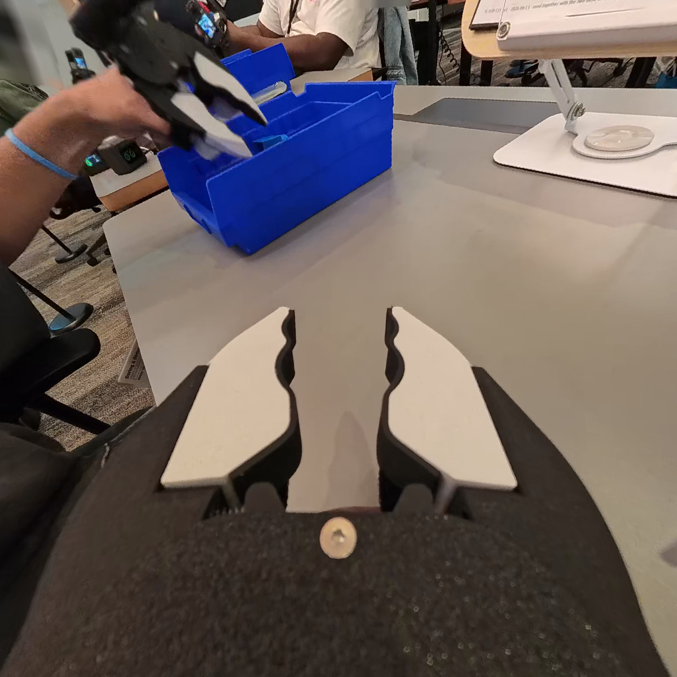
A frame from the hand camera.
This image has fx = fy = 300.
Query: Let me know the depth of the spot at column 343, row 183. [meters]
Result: 0.413 m
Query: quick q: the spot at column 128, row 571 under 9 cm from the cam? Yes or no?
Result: yes
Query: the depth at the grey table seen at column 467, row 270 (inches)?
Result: 11.0 in
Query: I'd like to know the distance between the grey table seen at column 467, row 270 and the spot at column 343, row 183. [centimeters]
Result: 23.5 cm
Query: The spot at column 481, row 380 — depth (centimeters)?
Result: 8.7 cm
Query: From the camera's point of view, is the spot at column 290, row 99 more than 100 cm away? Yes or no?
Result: no
